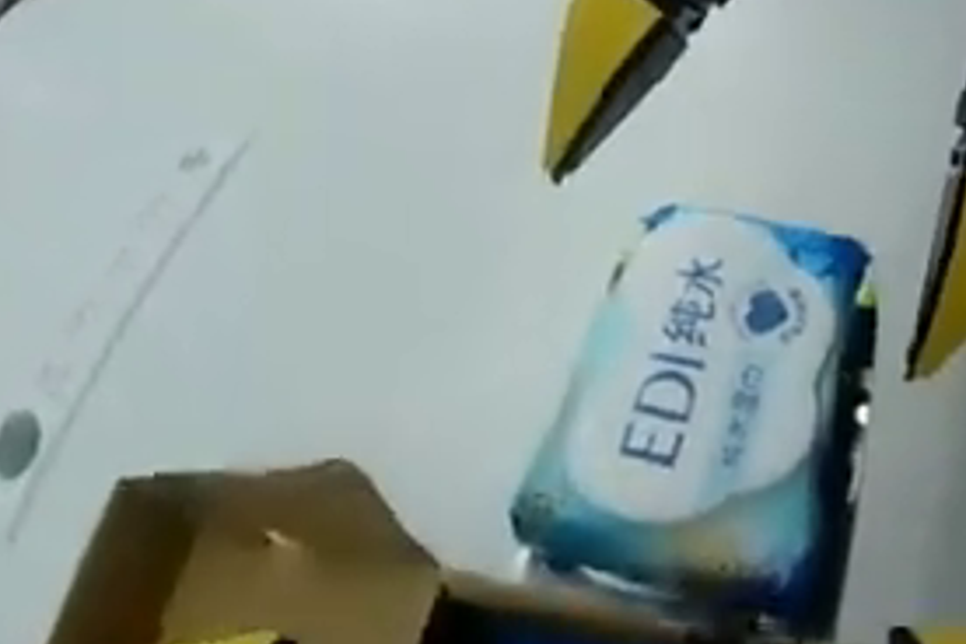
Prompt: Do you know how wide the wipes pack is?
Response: The physical width of the wipes pack comes out to 88 millimetres.

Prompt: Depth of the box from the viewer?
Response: In this image, the depth of the box is roughly 249 millimetres.

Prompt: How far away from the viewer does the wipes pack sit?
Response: The camera is separated from the wipes pack by 222 millimetres.

